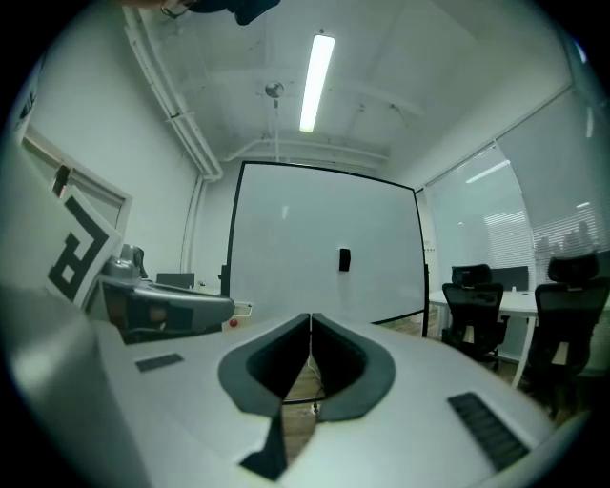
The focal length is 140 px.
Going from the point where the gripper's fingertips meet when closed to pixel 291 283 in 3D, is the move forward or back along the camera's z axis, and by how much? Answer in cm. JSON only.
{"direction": "forward", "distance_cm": 51.4}

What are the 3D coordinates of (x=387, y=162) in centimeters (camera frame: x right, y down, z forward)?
(160.7, -162.1, 248.2)

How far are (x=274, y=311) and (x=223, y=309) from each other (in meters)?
0.54

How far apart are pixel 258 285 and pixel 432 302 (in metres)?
1.72

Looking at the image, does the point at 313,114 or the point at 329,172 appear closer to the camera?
the point at 329,172

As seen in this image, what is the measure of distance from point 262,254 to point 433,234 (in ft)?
7.29

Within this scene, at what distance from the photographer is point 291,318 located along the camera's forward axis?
0.10m

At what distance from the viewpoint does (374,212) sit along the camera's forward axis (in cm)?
77.0

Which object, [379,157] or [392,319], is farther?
[379,157]

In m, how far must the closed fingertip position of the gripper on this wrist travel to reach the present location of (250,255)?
0.56

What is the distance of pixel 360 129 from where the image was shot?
79.41 inches

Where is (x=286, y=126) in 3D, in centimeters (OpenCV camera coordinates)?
(-35.7, -192.5, 199.1)

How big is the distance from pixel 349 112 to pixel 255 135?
5.306 feet

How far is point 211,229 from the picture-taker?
2.19m

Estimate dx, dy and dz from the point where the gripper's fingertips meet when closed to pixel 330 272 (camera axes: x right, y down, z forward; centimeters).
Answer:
(11.1, 8.6, 55.5)

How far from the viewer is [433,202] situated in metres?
1.61

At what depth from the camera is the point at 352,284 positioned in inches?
26.42

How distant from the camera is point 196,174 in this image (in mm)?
1991

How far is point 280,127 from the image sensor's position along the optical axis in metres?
2.00

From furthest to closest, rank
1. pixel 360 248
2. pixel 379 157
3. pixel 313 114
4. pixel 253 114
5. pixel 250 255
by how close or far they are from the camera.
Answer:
1. pixel 379 157
2. pixel 253 114
3. pixel 313 114
4. pixel 360 248
5. pixel 250 255

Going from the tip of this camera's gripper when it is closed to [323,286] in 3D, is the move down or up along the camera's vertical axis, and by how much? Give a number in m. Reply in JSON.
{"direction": "down", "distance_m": 0.149}

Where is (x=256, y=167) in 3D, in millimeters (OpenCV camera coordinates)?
(-269, -396, 685)

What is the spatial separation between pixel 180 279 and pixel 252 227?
77.14 inches

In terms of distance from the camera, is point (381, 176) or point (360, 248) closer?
point (360, 248)

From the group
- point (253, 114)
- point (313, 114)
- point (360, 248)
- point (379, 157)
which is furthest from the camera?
point (379, 157)

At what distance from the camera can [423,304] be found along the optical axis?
73.7cm

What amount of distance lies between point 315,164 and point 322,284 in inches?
101.88
